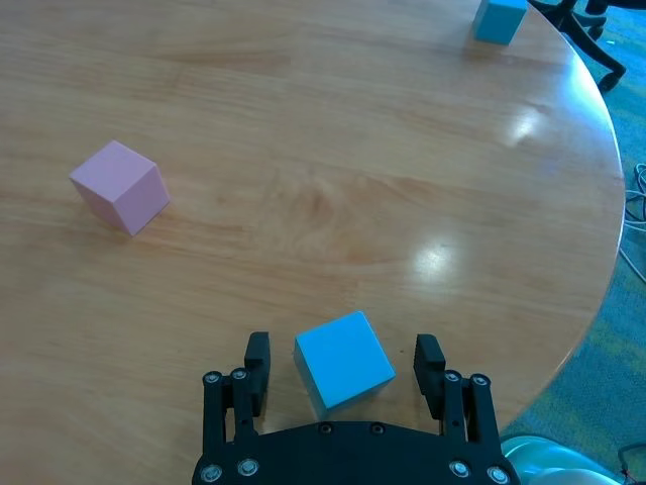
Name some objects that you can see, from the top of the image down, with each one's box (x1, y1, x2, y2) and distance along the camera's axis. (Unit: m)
- black office chair: [529, 0, 639, 92]; 1.537 m
- pink cube: [70, 140, 170, 235]; 0.189 m
- blue cube: [294, 311, 396, 419]; 0.153 m
- teal plastic object: [502, 435, 620, 485]; 0.747 m

